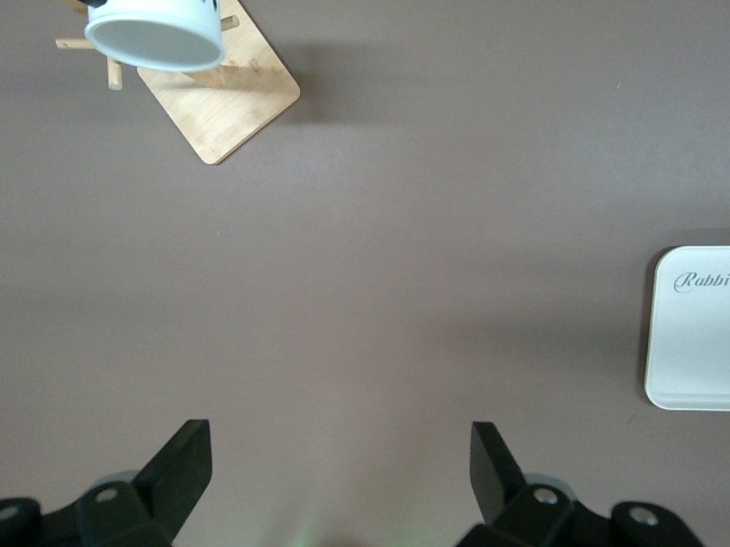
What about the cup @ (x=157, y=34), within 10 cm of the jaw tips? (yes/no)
No
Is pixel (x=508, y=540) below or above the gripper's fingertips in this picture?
Below
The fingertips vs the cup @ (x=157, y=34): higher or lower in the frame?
Lower
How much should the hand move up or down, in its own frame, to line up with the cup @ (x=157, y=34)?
Up 22.4 cm
